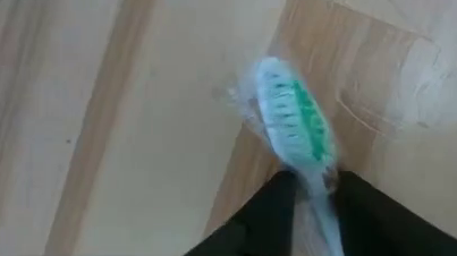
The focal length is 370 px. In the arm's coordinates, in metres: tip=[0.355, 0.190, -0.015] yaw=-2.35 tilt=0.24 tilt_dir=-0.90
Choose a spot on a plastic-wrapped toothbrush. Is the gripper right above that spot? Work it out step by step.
Plastic-wrapped toothbrush: pixel (297, 121)
Going straight down, the gripper lands at: (315, 184)
Gap right in the image ≈ -0.007 m
Gap up in the image ≈ 0.020 m
Image right, in the arm's axes = (cos(yaw), sin(yaw)) = (cos(-2.35), sin(-2.35)) = (-0.703, -0.711)
Image up, in the arm's axes = (-sin(yaw), cos(yaw)) = (0.711, -0.703)
Move = gap right × image right + gap up × image up = -0.007 × (-0.703, -0.711) + 0.020 × (0.711, -0.703) = (0.019, -0.009) m
Goal = tip + move = (0.355, 0.190) + (0.019, -0.009) = (0.374, 0.181) m
Distance to move = √(0.019² + (-0.009)²) = 0.021 m
Lined up (within 0.02 m)? 0.021 ≥ 0.02, so no
